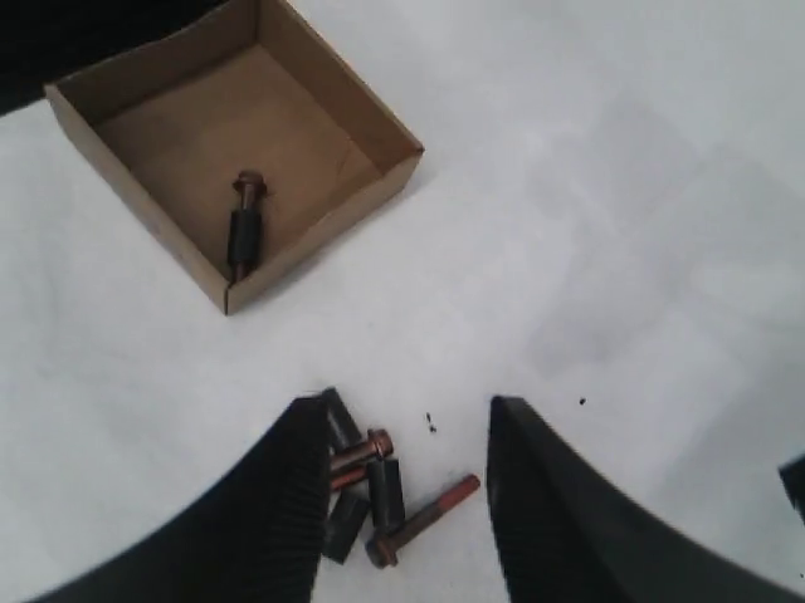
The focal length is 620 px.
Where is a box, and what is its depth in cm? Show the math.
Location: (321, 231)
Edge pixels: (157, 42), (331, 240)
Size in pixels = √((331 − 157)² + (240 − 42)²) = 264 px
Physical size ≈ 14.9 cm
Distance from the camera = focal length × physical size / size in pixels = 620 × 14.9 / 264 = 35.0 cm
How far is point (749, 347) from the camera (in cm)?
44.6
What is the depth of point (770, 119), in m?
0.54
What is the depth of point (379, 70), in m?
0.44
